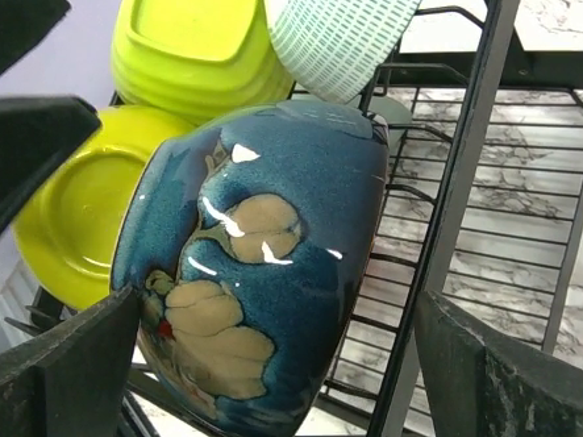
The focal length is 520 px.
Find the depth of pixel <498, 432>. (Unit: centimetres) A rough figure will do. 8 centimetres.
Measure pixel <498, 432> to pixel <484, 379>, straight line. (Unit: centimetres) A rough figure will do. 1 centimetre.
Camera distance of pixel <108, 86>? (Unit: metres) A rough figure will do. 0.73 metres.
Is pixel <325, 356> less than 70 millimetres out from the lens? No.
